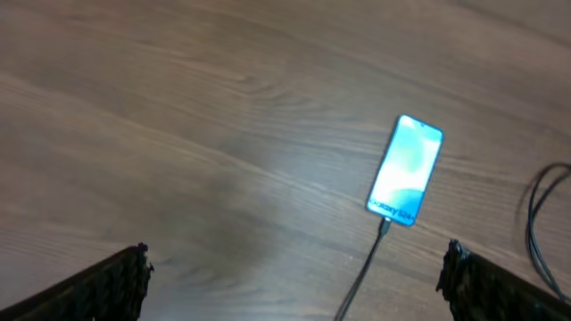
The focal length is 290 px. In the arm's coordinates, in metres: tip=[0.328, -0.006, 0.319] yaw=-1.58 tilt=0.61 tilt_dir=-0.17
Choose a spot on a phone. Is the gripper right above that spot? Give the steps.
Phone: pixel (409, 161)
Going straight down, the gripper lands at: (259, 216)
Error right in the picture ≈ 0.221 m
Error up in the picture ≈ 0.082 m
Picture right, in the arm's axes = (cos(yaw), sin(yaw)) = (cos(-1.58), sin(-1.58)) = (-0.009, -1.000)
Picture up, in the arm's axes = (-sin(yaw), cos(yaw)) = (1.000, -0.009)
Move = error right · picture right + error up · picture up = 0.221 · (-0.009, -1.000) + 0.082 · (1.000, -0.009) = (0.080, -0.222) m
Goal = tip + move = (0.328, -0.006) + (0.080, -0.222) = (0.408, -0.228) m
Distance to move = √(0.080² + (-0.222)²) = 0.236 m
Lined up (within 0.02 m)? 0.236 ≥ 0.02, so no
